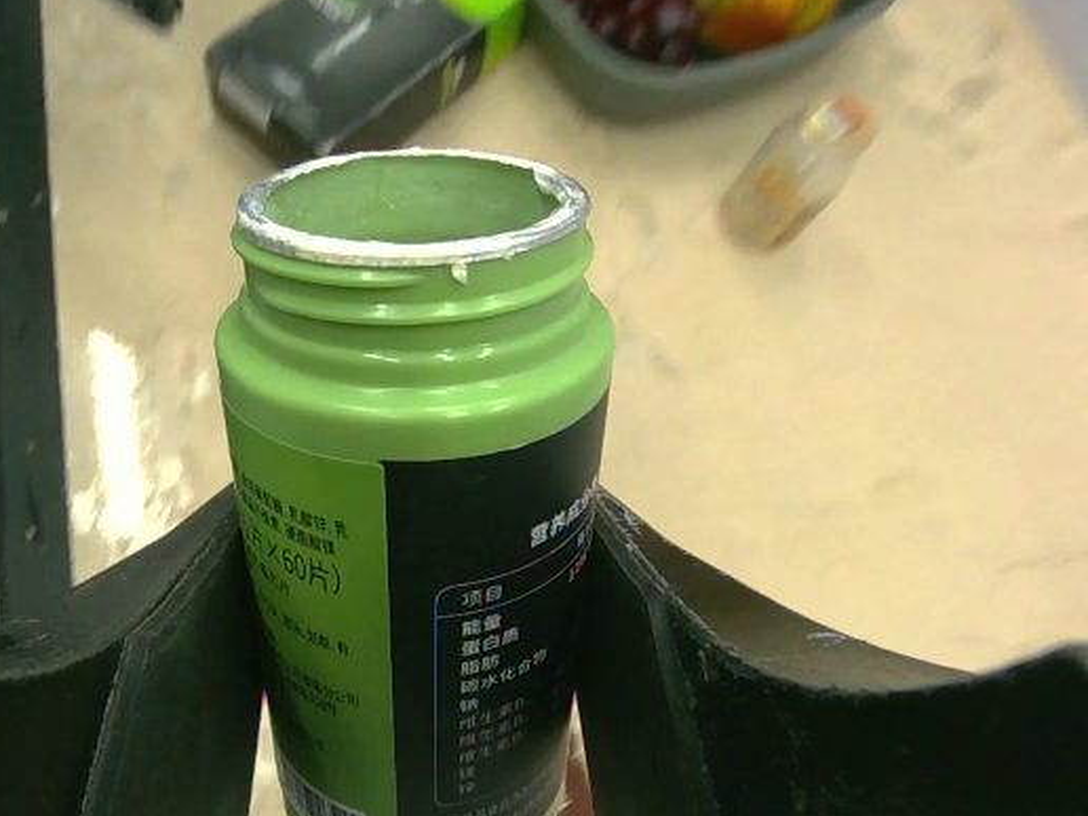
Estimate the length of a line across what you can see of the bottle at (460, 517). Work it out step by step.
Actual size ~ 4.5 cm
Opposite edges: (241, 517), (593, 517)
Size in the image = 593 - 241 = 352 px
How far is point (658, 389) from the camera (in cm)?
47.2
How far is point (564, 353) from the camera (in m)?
0.093
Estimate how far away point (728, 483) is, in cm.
45.5
